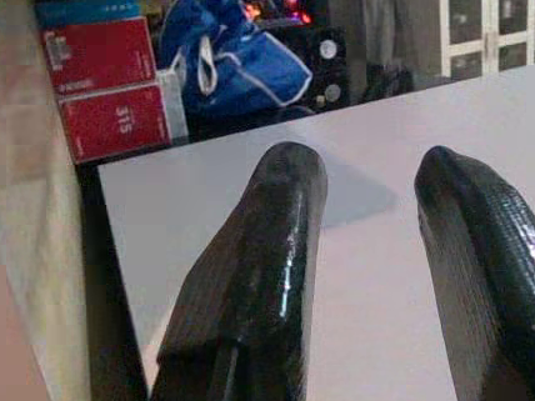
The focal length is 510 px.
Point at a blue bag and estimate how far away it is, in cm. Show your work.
Position in the image: (241, 69)
Edge pixels: (167, 14), (267, 108)
Apparent size = √((267 − 167)² + (108 − 14)²) = 137 px
True size ≈ 24.2 cm
Depth = focal length × true size ÷ apparent size = 510 × 24.2 ÷ 137 = 90.1 cm
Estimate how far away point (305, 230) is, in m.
0.071
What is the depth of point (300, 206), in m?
0.074
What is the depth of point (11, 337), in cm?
23.3
